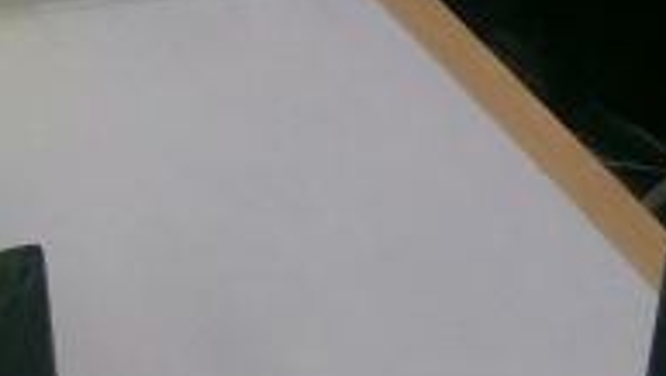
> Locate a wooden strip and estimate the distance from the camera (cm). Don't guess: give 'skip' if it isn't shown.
(488, 81), 48.9 centimetres
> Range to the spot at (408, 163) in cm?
About 36.2 centimetres
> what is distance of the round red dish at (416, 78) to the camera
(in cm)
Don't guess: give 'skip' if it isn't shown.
skip
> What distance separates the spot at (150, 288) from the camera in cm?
About 24.6 centimetres
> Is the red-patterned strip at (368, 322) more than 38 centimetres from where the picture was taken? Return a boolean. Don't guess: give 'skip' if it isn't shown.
skip
